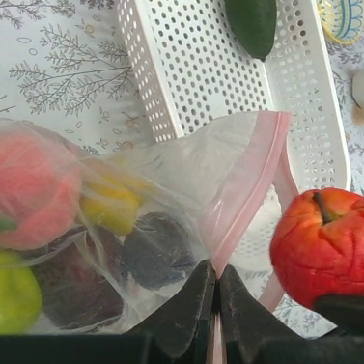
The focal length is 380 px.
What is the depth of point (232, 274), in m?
0.12
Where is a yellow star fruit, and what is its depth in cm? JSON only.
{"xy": [110, 204], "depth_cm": 25.6}
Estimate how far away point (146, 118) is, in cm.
40.9
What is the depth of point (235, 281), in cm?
11.7
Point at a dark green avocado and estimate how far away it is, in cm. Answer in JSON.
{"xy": [252, 18], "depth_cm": 43.5}
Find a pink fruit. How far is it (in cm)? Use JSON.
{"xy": [14, 189], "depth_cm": 21.8}
